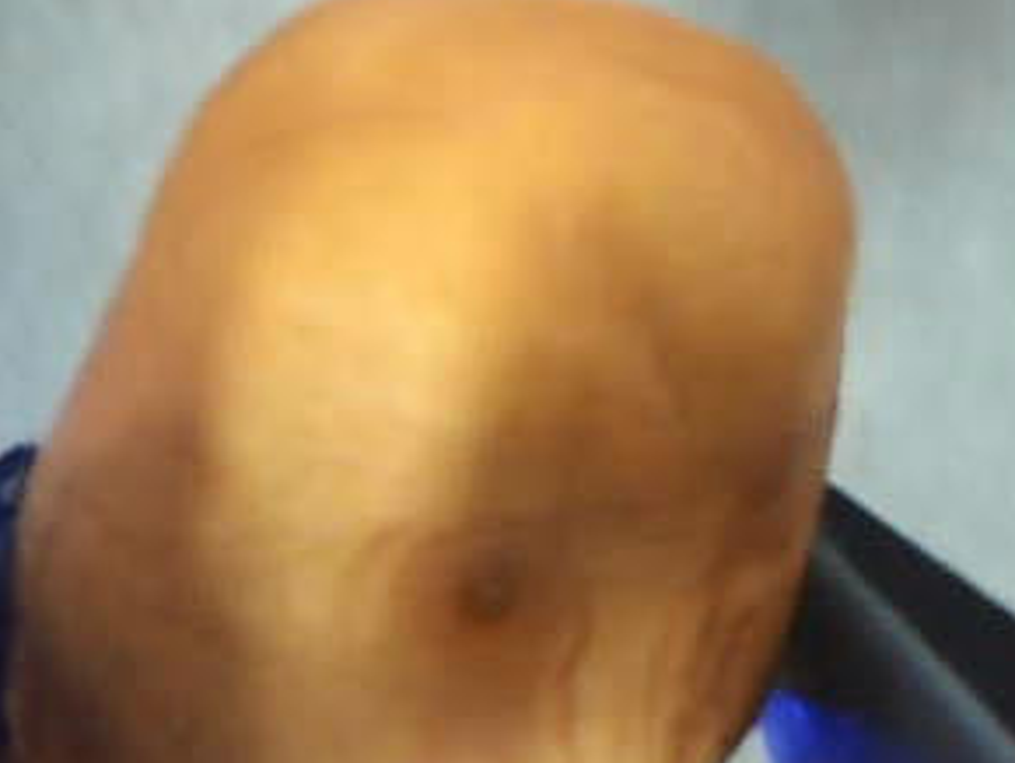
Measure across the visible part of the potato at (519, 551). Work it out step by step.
Physical size ≈ 5.0 cm
Edges: (60, 409), (782, 632)
Apparent size = sqrt((782 - 60)^2 + (632 - 409)^2) = 756 px
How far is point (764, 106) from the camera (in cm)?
10.5
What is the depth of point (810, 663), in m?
0.112
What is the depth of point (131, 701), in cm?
9.7
